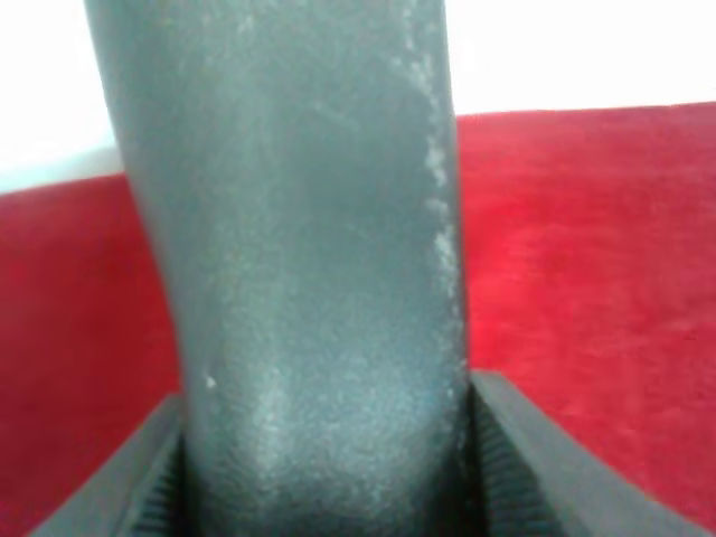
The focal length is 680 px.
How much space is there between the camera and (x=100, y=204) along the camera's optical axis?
26.8cm

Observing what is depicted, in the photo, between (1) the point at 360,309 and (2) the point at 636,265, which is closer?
(1) the point at 360,309

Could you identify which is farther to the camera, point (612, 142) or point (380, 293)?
point (612, 142)

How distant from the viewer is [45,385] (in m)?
0.25

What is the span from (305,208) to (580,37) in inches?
8.41

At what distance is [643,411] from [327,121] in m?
0.18

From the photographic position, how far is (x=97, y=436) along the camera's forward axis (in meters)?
0.24

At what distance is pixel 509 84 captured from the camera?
0.858 feet

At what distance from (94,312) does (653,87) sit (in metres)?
0.22

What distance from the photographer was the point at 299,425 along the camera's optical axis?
87mm

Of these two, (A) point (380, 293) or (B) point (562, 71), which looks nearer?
(A) point (380, 293)

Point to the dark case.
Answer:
[302, 246]

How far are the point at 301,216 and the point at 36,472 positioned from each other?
0.20m

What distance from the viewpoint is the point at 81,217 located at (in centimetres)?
26.7

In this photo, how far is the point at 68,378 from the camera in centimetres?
24.9

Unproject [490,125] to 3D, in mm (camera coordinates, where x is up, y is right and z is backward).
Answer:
(59, 47, -258)

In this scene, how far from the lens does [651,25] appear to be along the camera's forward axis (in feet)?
0.84

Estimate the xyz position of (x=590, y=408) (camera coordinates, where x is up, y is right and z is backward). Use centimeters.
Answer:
(-4.1, 7.4, -22.6)
